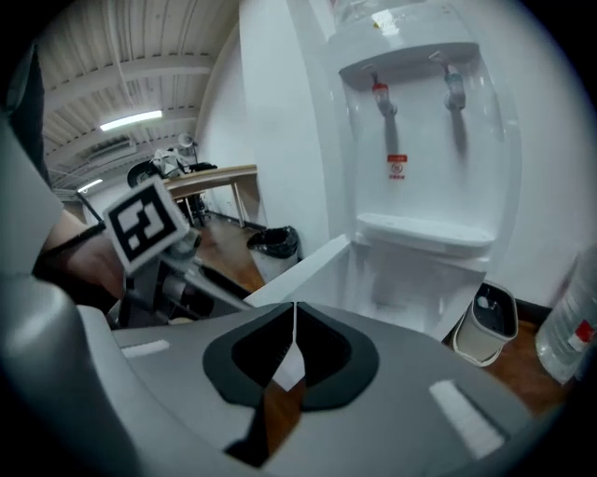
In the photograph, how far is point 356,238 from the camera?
0.869 ft

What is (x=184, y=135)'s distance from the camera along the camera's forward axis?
986mm

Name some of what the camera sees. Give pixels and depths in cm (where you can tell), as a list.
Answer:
- open cabinet (410, 289): 21.3 cm
- door (307, 271)

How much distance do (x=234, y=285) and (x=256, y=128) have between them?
841 millimetres

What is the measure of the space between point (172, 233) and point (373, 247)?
0.30 meters

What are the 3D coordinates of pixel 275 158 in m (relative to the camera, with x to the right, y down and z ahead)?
(-0.108, -0.374, 0.643)

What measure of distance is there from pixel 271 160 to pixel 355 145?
1.839 ft

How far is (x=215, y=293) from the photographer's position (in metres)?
0.12

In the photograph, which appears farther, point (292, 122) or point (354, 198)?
point (292, 122)

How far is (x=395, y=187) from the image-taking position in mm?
207

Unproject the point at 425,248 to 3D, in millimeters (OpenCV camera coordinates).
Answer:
(193, 22, 167)

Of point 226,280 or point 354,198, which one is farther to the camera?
point 354,198

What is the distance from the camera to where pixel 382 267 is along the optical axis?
24.3 centimetres

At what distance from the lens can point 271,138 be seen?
1.999 feet

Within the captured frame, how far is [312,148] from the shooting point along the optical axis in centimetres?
47.4

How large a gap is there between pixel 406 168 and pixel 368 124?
0.325ft

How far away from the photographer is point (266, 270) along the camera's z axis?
64.9 centimetres

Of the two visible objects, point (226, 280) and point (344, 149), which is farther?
point (344, 149)
